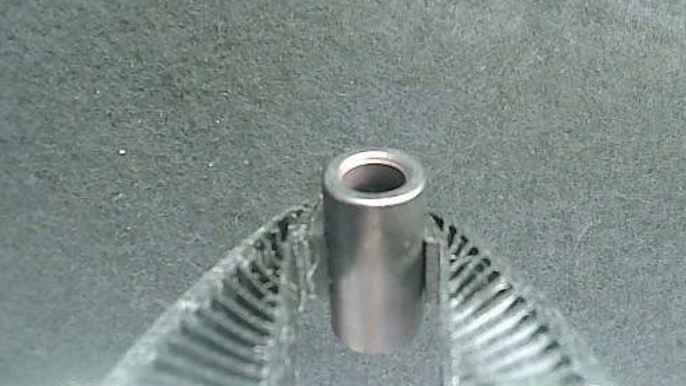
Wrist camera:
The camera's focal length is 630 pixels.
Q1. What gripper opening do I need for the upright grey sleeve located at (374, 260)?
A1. ~1.8 centimeters

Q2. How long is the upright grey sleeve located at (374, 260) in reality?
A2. ~4.1 centimeters

